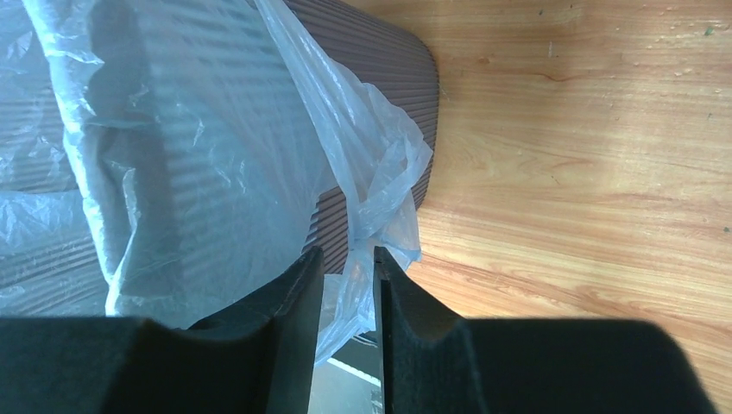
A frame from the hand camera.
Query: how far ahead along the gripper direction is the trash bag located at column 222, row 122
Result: 0.015 metres.
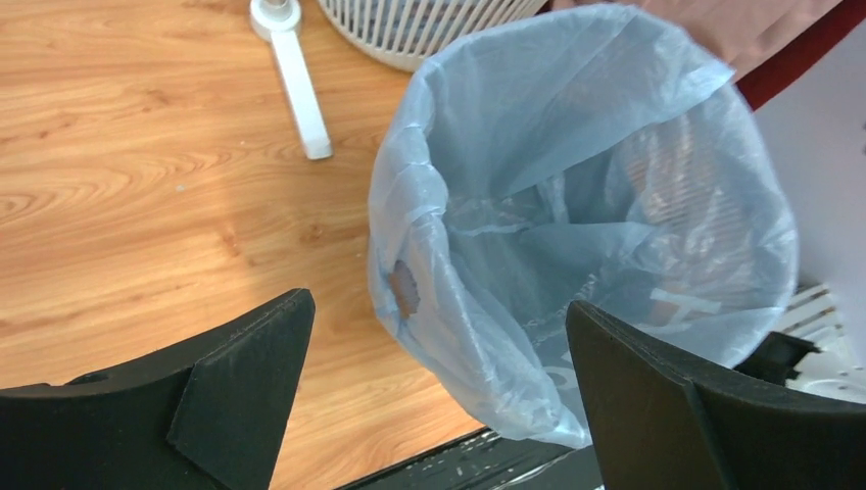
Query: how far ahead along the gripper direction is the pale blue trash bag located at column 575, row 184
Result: 0.246 metres.
